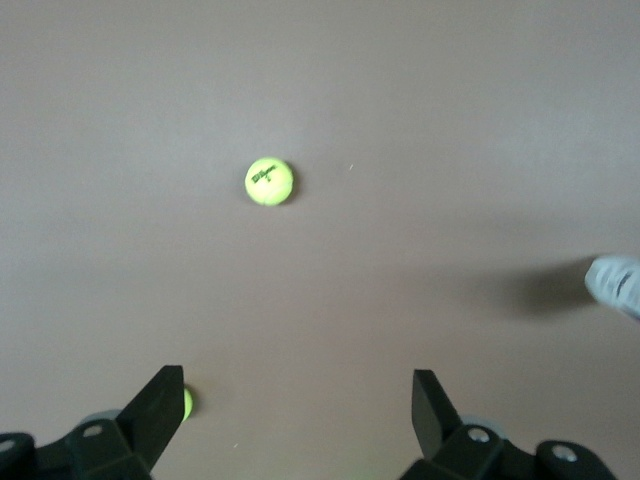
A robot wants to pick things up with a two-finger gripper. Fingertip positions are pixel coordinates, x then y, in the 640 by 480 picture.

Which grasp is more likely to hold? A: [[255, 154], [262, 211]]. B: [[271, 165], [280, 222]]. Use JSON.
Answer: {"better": "A", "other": "finger_hits_object"}

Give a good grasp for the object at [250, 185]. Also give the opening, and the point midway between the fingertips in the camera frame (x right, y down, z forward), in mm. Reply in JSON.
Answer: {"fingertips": [[269, 152], [272, 210]], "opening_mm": 86, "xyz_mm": [-78, -93, 579]}

